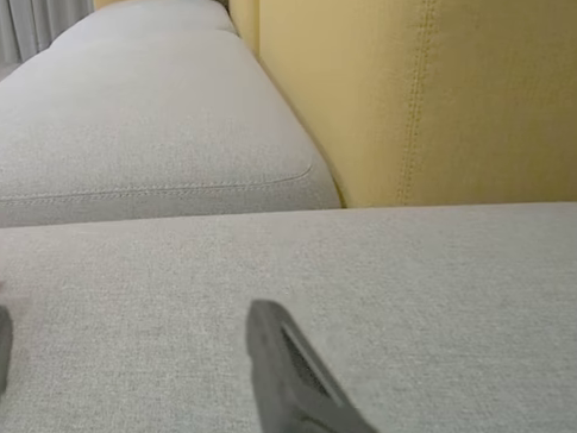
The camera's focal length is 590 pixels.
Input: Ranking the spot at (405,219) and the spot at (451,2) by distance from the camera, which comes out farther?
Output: spot at (451,2)
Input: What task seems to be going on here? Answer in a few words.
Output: Moving a gripper over a sofa.
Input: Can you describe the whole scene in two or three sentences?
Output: A sofa with light grey fabric seating fills most of the view, and a yellow upholstered section with visible stitching rises at the upper right. Grey gripper fingers reach in from the bottom and the left edge, with nothing visibly held between them. Some grey, curtain-like folds appear in the top left corner.
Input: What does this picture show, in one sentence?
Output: It shows a close-up of a sofa with light grey cushions and a yellow upholstered section, with parts of a grey gripper at the edge of the view.
